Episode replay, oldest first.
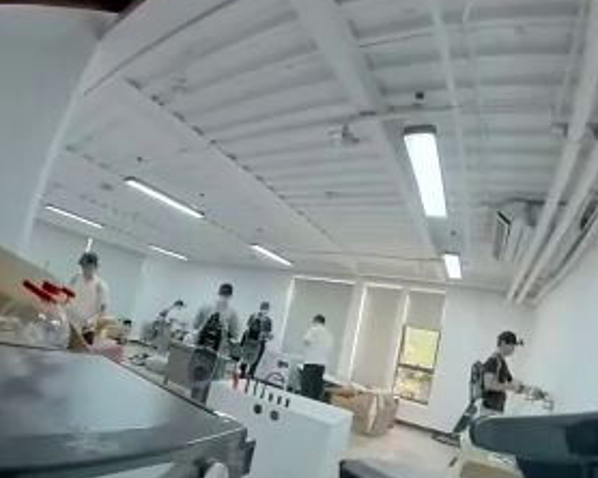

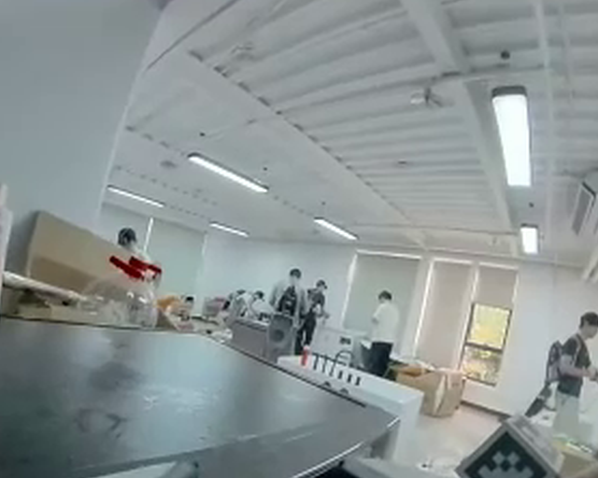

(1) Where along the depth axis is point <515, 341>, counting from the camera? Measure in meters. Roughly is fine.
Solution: 4.0 meters
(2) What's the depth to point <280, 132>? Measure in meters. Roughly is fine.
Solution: 3.2 meters
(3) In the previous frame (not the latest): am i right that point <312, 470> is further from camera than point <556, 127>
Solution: Yes
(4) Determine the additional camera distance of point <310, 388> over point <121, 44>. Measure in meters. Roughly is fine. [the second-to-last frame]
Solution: 2.6 meters
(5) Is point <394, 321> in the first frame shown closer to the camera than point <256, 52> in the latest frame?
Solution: No
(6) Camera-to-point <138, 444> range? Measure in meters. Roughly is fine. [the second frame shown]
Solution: 0.2 meters
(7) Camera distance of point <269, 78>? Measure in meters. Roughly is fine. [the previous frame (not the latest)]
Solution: 2.2 meters
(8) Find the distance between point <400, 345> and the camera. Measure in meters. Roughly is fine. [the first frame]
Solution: 4.5 meters
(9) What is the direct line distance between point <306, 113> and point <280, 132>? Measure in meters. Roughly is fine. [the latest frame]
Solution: 0.3 meters
